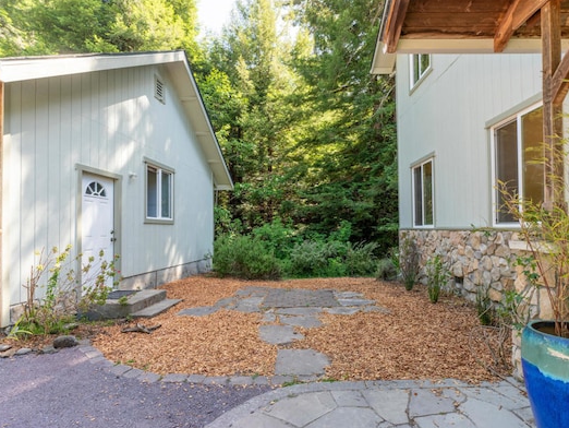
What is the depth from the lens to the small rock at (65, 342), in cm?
345.3
